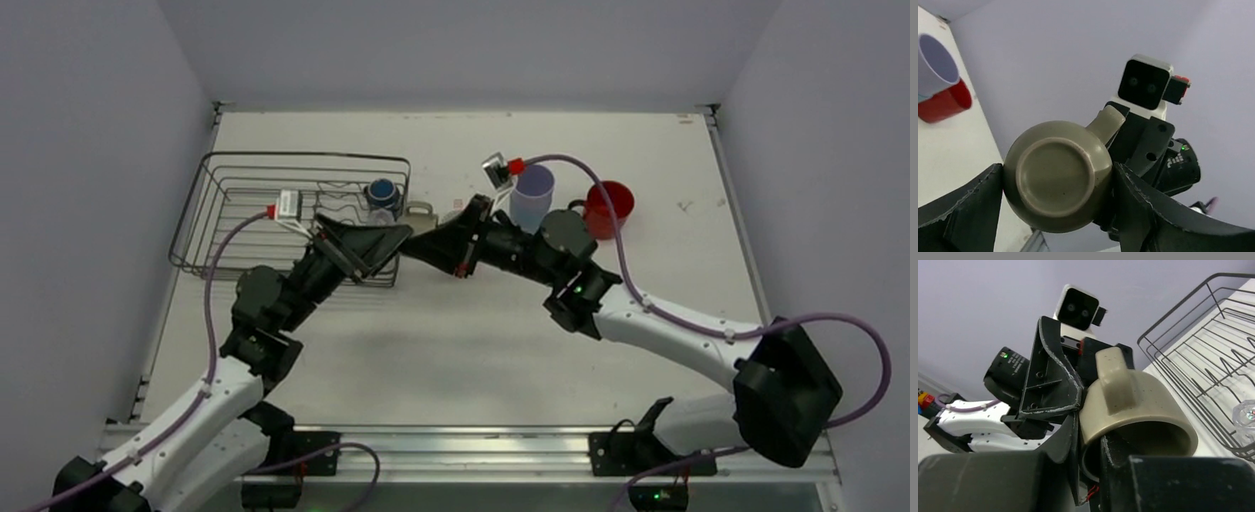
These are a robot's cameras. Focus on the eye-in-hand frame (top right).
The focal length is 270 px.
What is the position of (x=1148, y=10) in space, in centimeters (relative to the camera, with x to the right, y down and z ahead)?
(18.6, -35.0, 82.8)

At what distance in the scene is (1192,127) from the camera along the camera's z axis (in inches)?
31.76

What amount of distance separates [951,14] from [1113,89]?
0.57 metres

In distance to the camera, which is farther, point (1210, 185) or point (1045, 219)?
point (1210, 185)

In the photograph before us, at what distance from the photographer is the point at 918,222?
0.07 metres

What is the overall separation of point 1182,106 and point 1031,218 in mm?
756

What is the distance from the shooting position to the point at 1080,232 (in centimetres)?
83.4

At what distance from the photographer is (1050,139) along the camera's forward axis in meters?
0.14

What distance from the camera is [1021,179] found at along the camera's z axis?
130 mm

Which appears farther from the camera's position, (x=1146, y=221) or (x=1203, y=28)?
(x=1203, y=28)

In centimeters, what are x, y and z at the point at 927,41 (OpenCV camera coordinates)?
(-23.0, -12.4, 37.5)

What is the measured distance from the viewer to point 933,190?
0.46 meters

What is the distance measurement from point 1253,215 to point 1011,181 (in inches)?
34.22

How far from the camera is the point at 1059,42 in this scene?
0.85 metres

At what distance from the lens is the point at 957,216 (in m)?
0.08

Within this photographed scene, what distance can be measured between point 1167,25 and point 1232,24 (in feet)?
0.60

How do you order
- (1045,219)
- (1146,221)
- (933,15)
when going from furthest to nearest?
(933,15) → (1045,219) → (1146,221)

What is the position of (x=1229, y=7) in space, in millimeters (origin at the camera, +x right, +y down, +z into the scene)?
(415, -347, 807)

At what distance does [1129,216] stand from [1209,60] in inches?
32.09

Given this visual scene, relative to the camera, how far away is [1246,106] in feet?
2.60

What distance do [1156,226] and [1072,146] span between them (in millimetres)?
69

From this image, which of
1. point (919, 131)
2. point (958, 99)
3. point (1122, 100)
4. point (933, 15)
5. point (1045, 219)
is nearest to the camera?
point (1045, 219)
